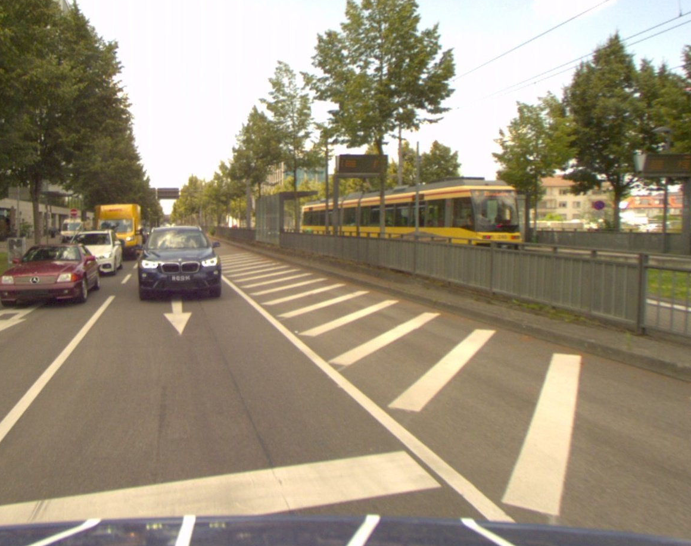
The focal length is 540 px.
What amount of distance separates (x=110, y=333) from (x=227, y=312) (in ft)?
8.92

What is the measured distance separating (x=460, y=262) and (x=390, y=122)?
524cm

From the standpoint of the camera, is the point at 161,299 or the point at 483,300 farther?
the point at 161,299

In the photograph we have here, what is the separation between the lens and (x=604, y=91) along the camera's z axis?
39.0m

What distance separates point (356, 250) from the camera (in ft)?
53.5

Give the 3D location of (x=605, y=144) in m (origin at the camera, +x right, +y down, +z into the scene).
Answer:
(16.28, -8.68, 42.21)

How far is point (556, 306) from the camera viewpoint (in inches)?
343

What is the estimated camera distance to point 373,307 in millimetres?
11416

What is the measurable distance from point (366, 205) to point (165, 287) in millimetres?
24877

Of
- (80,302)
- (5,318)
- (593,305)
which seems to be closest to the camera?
(593,305)

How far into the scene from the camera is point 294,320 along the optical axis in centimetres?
968

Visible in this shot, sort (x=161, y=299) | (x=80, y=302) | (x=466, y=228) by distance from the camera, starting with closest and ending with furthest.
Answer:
1. (x=80, y=302)
2. (x=161, y=299)
3. (x=466, y=228)

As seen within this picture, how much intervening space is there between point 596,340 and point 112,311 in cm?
798

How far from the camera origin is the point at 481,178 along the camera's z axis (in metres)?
26.6

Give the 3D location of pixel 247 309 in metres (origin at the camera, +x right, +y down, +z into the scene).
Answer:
(-2.00, 0.73, 10.74)

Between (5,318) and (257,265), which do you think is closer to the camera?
(5,318)

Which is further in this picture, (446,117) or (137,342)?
(446,117)

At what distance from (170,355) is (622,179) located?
40.3 m

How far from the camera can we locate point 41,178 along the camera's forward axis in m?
21.1

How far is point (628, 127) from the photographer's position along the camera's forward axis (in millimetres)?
38605

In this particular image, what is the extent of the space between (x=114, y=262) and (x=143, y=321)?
8.65m

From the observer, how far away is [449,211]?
25.4 metres

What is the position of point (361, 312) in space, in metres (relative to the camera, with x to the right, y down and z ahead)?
(0.16, 0.74, 10.73)
